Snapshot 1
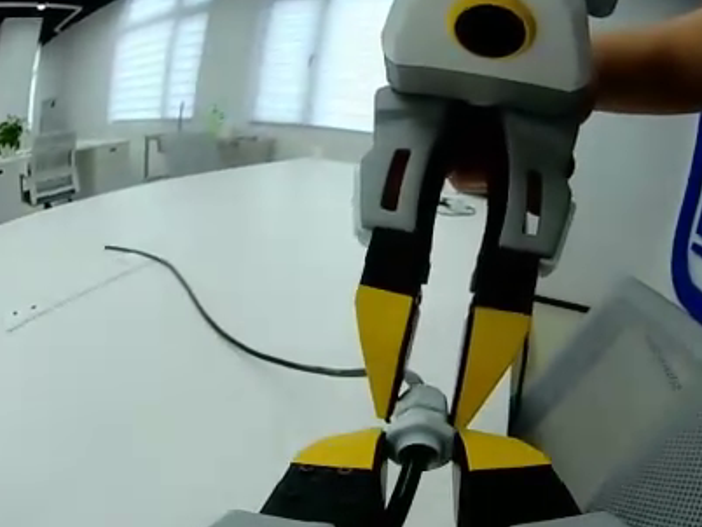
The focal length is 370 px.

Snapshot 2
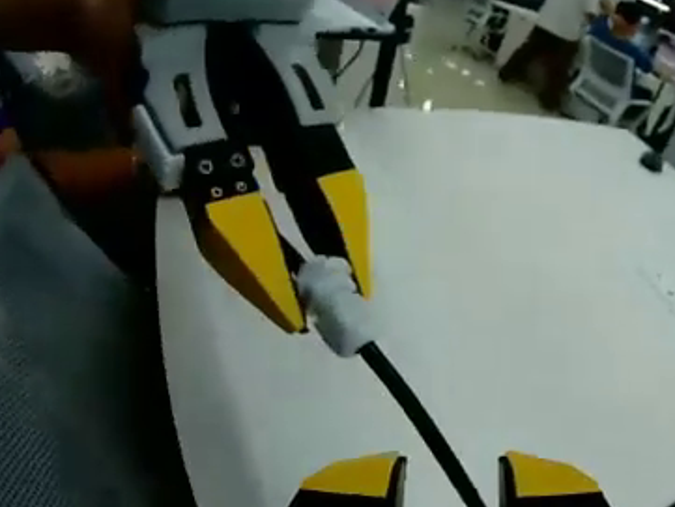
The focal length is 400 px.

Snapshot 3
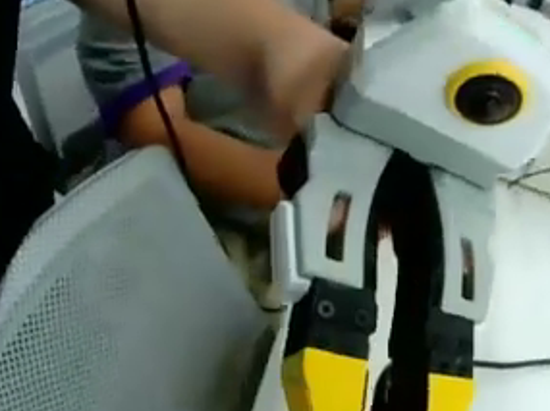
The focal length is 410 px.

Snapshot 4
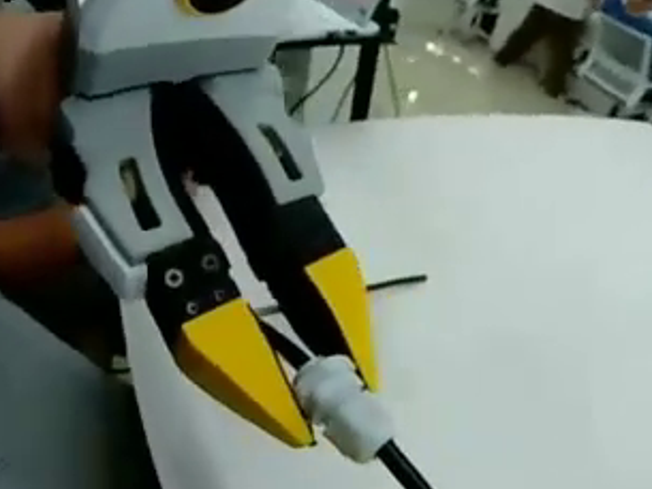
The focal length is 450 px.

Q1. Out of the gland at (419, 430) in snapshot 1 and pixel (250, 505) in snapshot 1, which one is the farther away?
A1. pixel (250, 505) in snapshot 1

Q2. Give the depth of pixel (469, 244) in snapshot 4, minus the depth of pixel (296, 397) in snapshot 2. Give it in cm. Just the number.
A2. 18.7

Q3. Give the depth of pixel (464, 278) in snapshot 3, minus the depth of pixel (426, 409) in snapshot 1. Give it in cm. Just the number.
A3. 2.3

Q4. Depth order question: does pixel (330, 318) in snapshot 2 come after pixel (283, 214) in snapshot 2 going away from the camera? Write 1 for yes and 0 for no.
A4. 0

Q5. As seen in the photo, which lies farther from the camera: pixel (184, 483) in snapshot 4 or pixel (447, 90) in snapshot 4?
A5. pixel (447, 90) in snapshot 4

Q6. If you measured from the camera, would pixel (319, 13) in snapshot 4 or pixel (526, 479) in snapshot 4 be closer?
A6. pixel (526, 479) in snapshot 4

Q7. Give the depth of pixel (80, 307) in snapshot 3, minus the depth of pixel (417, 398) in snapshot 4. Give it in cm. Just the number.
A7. -9.0

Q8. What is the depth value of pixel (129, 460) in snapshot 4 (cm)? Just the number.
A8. 28.8

